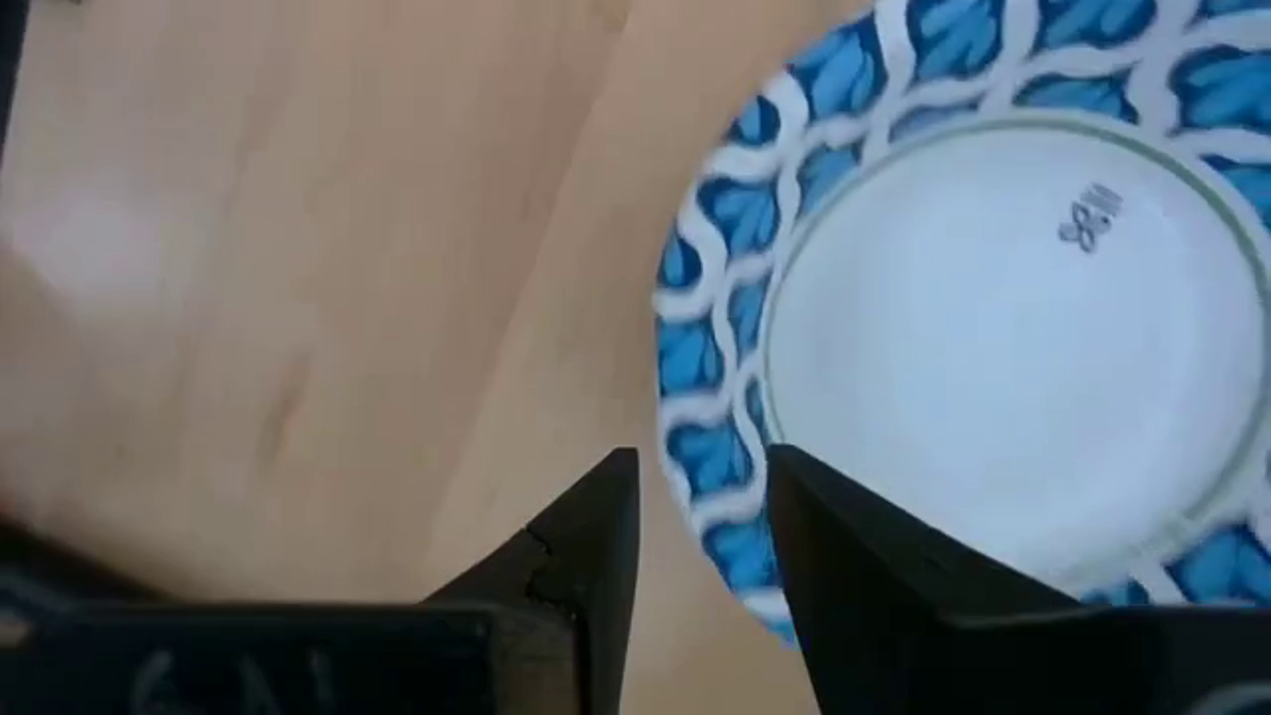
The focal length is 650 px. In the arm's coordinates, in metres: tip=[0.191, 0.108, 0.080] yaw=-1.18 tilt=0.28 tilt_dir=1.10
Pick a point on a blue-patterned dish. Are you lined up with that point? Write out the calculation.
Blue-patterned dish: pixel (1136, 76)
Going straight down, the gripper lands at: (718, 409)
Gap right in the picture ≈ 0.091 m
Gap up in the picture ≈ 0.077 m
Picture right, in the arm's axes = (cos(yaw), sin(yaw)) = (cos(-1.18), sin(-1.18)) = (0.381, -0.925)
Picture up, in the arm's axes = (-sin(yaw), cos(yaw)) = (0.925, 0.381)
Move = gap right · picture right + gap up · picture up = 0.091 · (0.381, -0.925) + 0.077 · (0.925, 0.381) = (0.106, -0.055) m
Goal = tip + move = (0.191, 0.108) + (0.106, -0.055) = (0.297, 0.053) m
Distance to move = √(0.106² + (-0.055)²) = 0.119 m
Lined up (within 0.02 m)? 0.119 ≥ 0.02, so no
